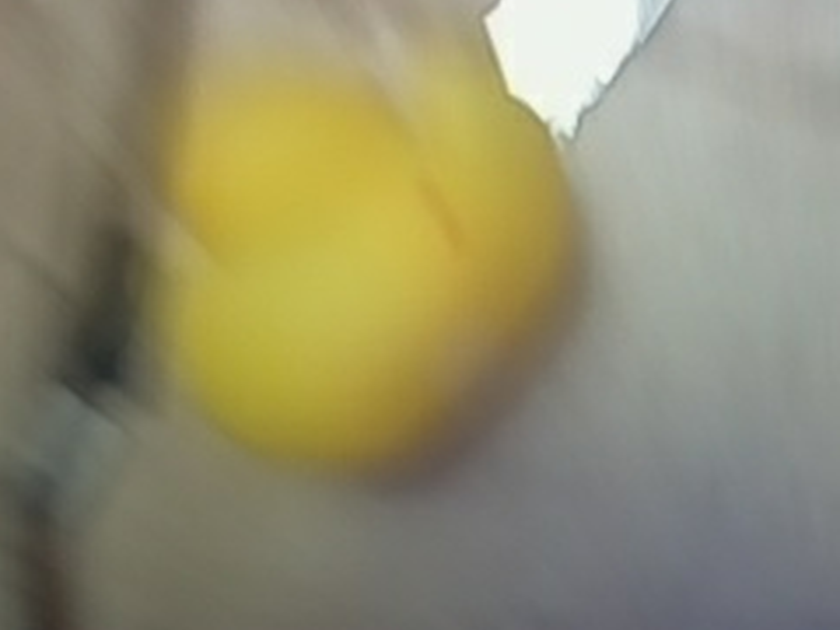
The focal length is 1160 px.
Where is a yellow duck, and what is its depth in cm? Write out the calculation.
Position in the image: (365, 260)
Edge pixels: (348, 61), (386, 465)
Size in pixels = sqrt((386 - 348)^2 + (465 - 61)^2) = 406 px
Actual size: about 3.7 cm
Depth = focal length * actual size / size in pixels = 1160 * 3.7 / 406 = 10.6 cm
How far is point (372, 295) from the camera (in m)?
0.10
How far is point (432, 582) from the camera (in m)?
0.11
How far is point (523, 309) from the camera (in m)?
0.10
